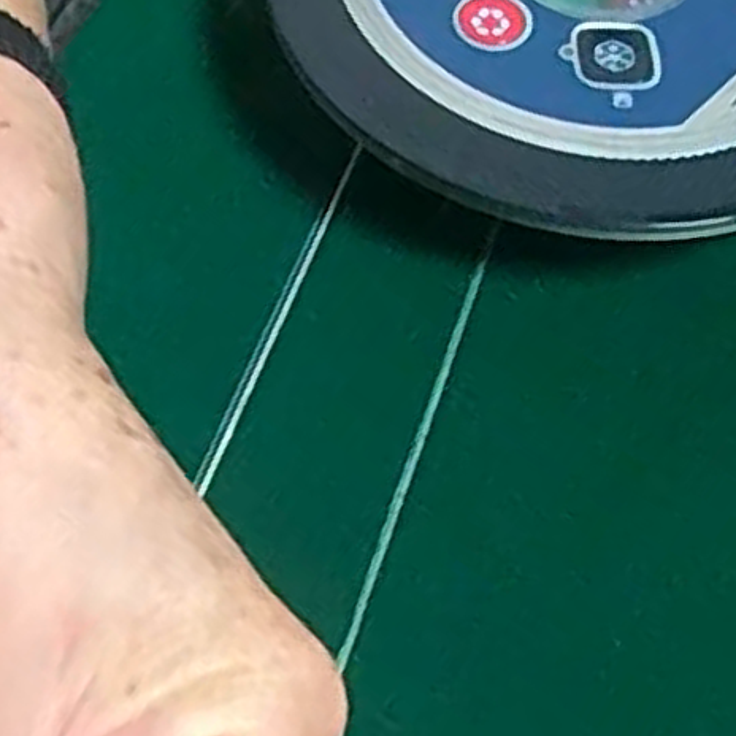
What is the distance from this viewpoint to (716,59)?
0.284 meters

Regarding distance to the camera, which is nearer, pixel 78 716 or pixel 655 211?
pixel 78 716

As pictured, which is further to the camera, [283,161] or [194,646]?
[283,161]

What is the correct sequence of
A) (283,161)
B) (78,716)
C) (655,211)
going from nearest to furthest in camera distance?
(78,716), (655,211), (283,161)

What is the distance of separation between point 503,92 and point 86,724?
0.609 ft

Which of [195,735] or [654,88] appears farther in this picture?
[654,88]

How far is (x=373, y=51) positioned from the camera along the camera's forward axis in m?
0.287

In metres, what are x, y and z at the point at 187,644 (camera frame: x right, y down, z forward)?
(-0.025, 0.038, 0.166)

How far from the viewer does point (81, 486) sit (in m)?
0.168

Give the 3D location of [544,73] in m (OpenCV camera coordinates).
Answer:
(0.047, -0.079, 0.287)

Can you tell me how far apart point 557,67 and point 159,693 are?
19.2 centimetres

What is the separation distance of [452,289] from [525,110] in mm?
56

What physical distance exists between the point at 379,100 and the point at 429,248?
4.5 cm

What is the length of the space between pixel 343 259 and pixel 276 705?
16.8cm

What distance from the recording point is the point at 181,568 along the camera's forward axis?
0.170 metres

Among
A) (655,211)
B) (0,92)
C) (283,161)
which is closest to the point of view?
(0,92)

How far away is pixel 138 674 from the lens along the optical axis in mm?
164

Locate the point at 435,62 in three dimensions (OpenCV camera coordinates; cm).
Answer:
(1.8, -8.1, 28.5)

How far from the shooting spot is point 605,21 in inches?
11.53

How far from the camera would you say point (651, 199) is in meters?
0.273

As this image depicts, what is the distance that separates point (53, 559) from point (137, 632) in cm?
1.6

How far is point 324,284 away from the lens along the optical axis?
322 mm

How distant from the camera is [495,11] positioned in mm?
292
